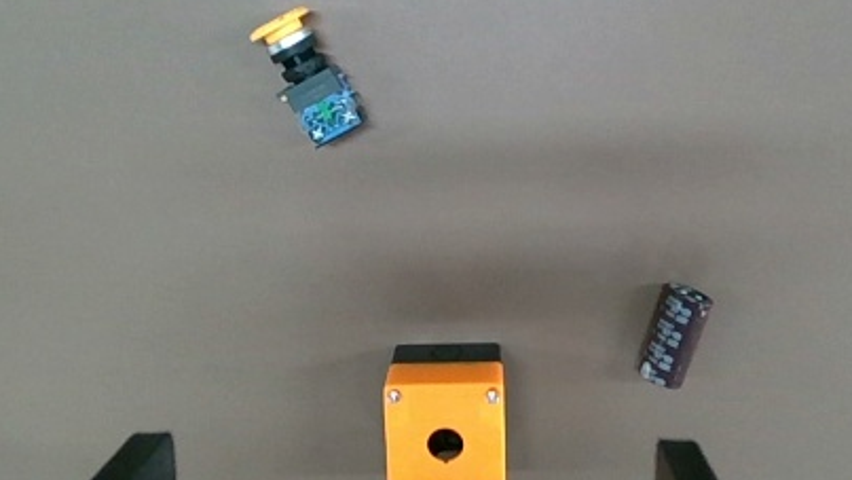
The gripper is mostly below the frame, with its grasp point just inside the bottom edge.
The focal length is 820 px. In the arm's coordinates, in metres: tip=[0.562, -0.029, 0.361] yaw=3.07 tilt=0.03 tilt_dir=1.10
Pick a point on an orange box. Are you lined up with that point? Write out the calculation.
Orange box: at (447, 430)
Spot straight below the gripper: (461, 173)
Error right in the picture ≈ -0.011 m
Error up in the picture ≈ -0.153 m
Picture right, in the arm's axes = (cos(yaw), sin(yaw)) = (cos(3.07), sin(3.07)) = (-0.997, 0.072)
Picture up, in the arm's axes = (-sin(yaw), cos(yaw)) = (-0.072, -0.997)
Move = error right × picture right + error up × picture up = -0.011 × (-0.997, 0.072) + (-0.153) × (-0.072, -0.997) = (0.022, 0.152) m
Goal = tip + move = (0.562, -0.029) + (0.022, 0.152) = (0.584, 0.123) m
Length of the move = √(0.022² + 0.152²) = 0.154 m
Lined up (within 0.02 m)? 0.154 ≥ 0.02, so no
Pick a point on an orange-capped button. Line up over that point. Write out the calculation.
Orange-capped button: at (309, 87)
Spot straight below the gripper: (461, 173)
Error right in the picture ≈ -0.088 m
Error up in the picture ≈ 0.057 m
Picture right, in the arm's axes = (cos(yaw), sin(yaw)) = (cos(3.07), sin(3.07)) = (-0.997, 0.072)
Picture up, in the arm's axes = (-sin(yaw), cos(yaw)) = (-0.072, -0.997)
Move = error right × picture right + error up × picture up = -0.088 × (-0.997, 0.072) + 0.057 × (-0.072, -0.997) = (0.084, -0.063) m
Goal = tip + move = (0.562, -0.029) + (0.084, -0.063) = (0.646, -0.092) m
Length of the move = √(0.084² + (-0.063)²) = 0.105 m
Lined up before moving (within 0.02 m)? 0.105 ≥ 0.02, so no
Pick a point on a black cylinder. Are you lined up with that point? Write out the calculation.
Black cylinder: at (677, 335)
Spot straight below the gripper: (461, 173)
Error right in the picture ≈ 0.135 m
Error up in the picture ≈ -0.103 m
Picture right, in the arm's axes = (cos(yaw), sin(yaw)) = (cos(3.07), sin(3.07)) = (-0.997, 0.072)
Picture up, in the arm's axes = (-sin(yaw), cos(yaw)) = (-0.072, -0.997)
Move = error right × picture right + error up × picture up = 0.135 × (-0.997, 0.072) + (-0.103) × (-0.072, -0.997) = (-0.127, 0.112) m
Goal = tip + move = (0.562, -0.029) + (-0.127, 0.112) = (0.435, 0.083) m
Length of the move = √((-0.127)² + 0.112²) = 0.169 m
Lined up (within 0.02 m)? 0.169 ≥ 0.02, so no
